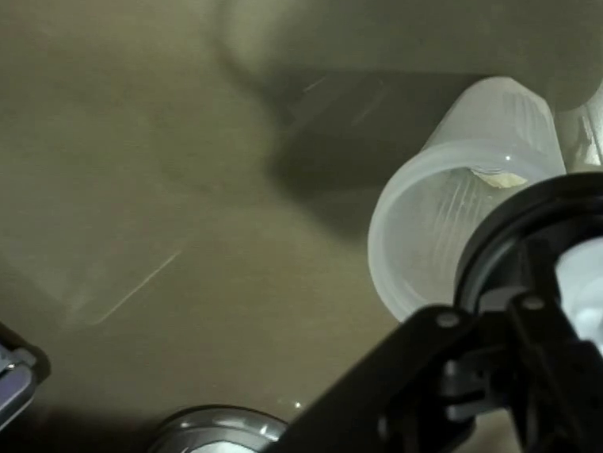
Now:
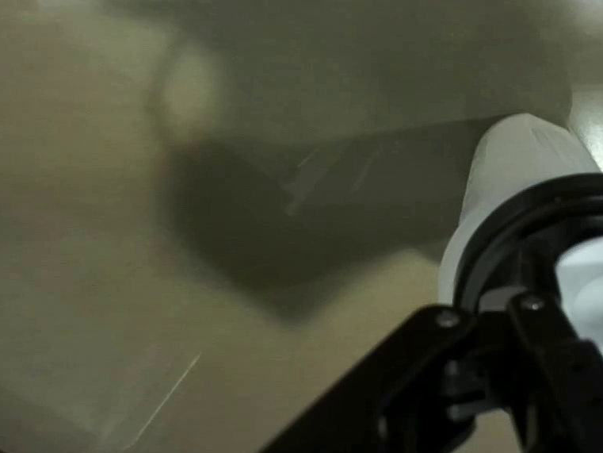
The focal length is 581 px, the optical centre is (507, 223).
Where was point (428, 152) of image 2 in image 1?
[412, 97]
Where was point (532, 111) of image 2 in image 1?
[515, 76]
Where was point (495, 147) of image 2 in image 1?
[469, 104]
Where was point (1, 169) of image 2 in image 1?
[5, 39]
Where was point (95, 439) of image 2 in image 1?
[64, 309]
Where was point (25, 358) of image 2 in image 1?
[8, 222]
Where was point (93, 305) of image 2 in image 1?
[77, 185]
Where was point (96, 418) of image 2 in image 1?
[67, 290]
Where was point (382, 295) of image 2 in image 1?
[349, 225]
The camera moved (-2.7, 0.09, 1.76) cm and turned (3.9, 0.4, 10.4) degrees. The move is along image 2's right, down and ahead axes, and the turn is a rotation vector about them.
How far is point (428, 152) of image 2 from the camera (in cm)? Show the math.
Same point in image 1: (412, 97)
Lens distortion: small
With the camera's turn undone = (412, 97) rotated by (-3.9, -0.4, -10.4) degrees = (392, 157)
Disparity in x = 392 - 428 = -36 px
Pixels from centre = 392 - 507 = -115 px
Depth = (focal length * move right - pixels from centre * move ahead) / disparity = (581 * (-2.7) - (-115) * 1.76) / (-36) = (-1568.7 - (-202.4)) / (-36) = -1366.3 / (-36) = 38.0 cm
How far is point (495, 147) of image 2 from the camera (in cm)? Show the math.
Same point in image 1: (469, 104)
Lens distortion: small
With the camera's turn undone = (469, 104) rotated by (-3.9, -0.4, -10.4) degrees = (448, 153)
Disparity in x = 448 - 495 = -47 px
Pixels from centre = 448 - 507 = -59 px
Depth = (focal length * move right - pixels from centre * move ahead) / disparity = (581 * (-2.7) - (-59) * 1.76) / (-47) = (-1568.7 - (-103.84)) / (-47) = -1464.86 / (-47) = 31.2 cm
